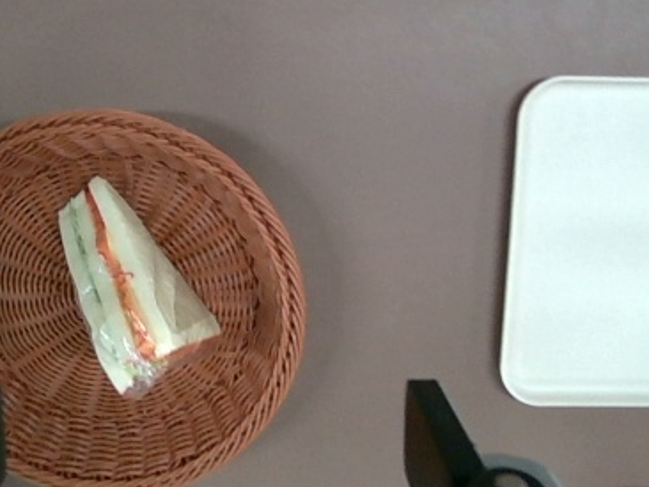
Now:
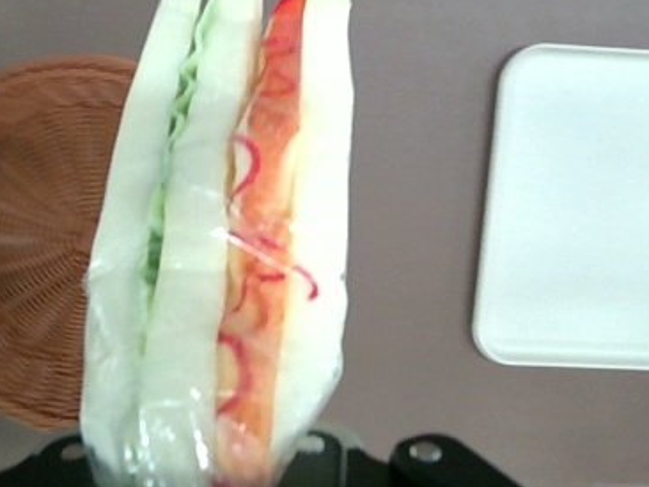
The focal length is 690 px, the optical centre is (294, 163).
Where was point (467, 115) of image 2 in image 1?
[485, 152]
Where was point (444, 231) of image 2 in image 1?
[465, 270]
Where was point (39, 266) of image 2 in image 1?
[51, 322]
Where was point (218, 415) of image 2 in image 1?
moved
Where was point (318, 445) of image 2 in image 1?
on the gripper
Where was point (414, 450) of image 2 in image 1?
on the gripper
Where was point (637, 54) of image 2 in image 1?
out of view
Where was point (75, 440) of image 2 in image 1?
on the gripper
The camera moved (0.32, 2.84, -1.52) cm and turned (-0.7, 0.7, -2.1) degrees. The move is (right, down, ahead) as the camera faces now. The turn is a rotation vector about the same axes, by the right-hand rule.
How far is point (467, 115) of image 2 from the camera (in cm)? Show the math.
Same point in image 1: (485, 152)
Lens distortion: small
Corrected for the turn = (485, 152) rotated by (0.7, -0.7, 2.1) degrees = (476, 150)
Shift in y = 150 - 115 = 35 px
Pixels from centre = 150 - 163 = -13 px
Depth = (focal length * move down - pixels from centre * move ahead) / shift = (690 * 2.84 - (-13) * (-1.52)) / 35 = (1959.6 - 19.76) / 35 = 1939.84 / 35 = 55.4 cm
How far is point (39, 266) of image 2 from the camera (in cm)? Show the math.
Same point in image 1: (51, 322)
Lens distortion: small
Corrected for the turn = (51, 322) rotated by (0.7, -0.7, 2.1) degrees = (37, 305)
Shift in y = 305 - 266 = 39 px
Pixels from centre = 305 - 163 = 142 px
Depth = (focal length * move down - pixels from centre * move ahead) / shift = (690 * 2.84 - 142 * (-1.52)) / 39 = (1959.6 - (-215.84)) / 39 = 2175.44 / 39 = 55.8 cm
